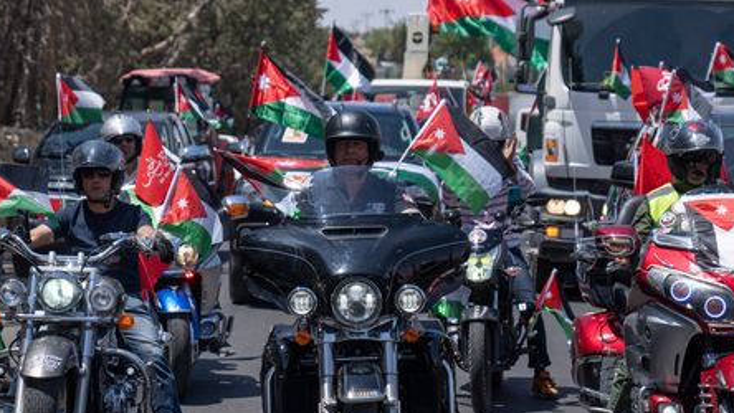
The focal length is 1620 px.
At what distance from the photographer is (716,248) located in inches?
290

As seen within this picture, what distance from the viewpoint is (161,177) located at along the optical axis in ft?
33.1

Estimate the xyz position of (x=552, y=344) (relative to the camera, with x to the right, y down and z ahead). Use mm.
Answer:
(1575, 1170, 13780)

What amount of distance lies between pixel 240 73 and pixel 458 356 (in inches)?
1861

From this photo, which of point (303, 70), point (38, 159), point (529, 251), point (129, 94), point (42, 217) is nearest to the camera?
point (42, 217)

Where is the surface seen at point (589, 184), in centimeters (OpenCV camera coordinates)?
(239, -24, 1754)

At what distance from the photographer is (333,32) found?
19.1 metres

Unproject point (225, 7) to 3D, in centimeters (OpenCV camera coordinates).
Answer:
(-445, -626, 5101)

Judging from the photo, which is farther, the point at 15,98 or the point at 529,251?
the point at 15,98

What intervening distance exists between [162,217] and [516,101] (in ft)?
41.6

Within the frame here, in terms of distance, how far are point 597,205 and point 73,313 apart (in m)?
9.75

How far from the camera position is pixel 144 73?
126ft

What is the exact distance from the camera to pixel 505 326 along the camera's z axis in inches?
407

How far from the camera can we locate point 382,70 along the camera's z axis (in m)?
77.8

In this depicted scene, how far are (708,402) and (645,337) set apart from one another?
0.52 metres

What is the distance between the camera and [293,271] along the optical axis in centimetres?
701

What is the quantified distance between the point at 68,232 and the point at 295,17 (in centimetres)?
4865

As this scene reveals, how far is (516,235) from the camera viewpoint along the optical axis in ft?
35.6

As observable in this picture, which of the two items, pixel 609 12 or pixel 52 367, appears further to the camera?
pixel 609 12

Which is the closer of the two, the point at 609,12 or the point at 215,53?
the point at 609,12

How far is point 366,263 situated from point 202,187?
3837 mm

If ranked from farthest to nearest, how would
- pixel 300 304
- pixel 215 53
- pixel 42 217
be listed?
1. pixel 215 53
2. pixel 42 217
3. pixel 300 304

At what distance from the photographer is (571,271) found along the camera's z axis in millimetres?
16299
